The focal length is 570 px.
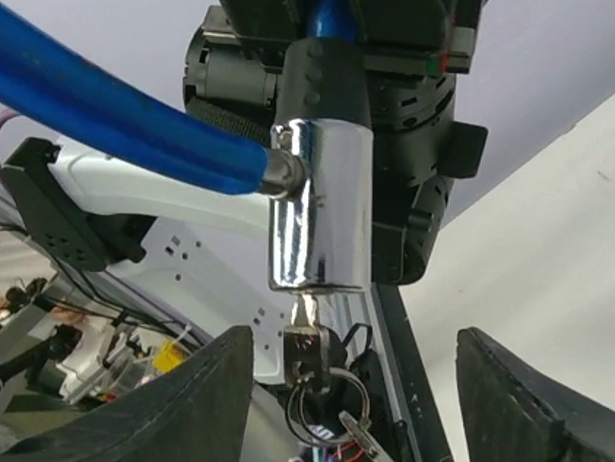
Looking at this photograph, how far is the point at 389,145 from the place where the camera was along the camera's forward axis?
0.787 ft

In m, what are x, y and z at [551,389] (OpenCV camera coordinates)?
(0.042, 0.027, 0.093)

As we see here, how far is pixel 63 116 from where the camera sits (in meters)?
0.088

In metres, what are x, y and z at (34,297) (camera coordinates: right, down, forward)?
(-0.405, 0.100, 0.879)

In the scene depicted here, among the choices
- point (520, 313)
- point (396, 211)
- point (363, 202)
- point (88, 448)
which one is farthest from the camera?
point (520, 313)

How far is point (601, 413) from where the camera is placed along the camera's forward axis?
3.31 inches

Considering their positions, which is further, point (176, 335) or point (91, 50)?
point (176, 335)

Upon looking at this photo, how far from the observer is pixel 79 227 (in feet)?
1.368

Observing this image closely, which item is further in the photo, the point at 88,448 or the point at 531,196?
the point at 531,196

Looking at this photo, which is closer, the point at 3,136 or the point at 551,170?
the point at 551,170

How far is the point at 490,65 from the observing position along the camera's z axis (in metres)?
0.750

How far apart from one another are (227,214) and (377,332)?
0.435 meters

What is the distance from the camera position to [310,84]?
132 millimetres

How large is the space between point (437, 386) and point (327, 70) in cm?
52.6

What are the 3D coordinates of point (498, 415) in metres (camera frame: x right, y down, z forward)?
(0.034, 0.033, 0.098)

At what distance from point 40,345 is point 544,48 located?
136.0 cm

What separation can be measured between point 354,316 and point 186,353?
30.3cm

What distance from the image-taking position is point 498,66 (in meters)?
0.752

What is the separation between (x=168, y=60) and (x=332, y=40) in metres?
0.644

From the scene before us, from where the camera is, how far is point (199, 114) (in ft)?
0.909

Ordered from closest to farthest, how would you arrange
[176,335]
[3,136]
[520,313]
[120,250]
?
[120,250]
[520,313]
[3,136]
[176,335]

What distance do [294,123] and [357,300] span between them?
0.717 metres

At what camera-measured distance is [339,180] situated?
0.126 meters
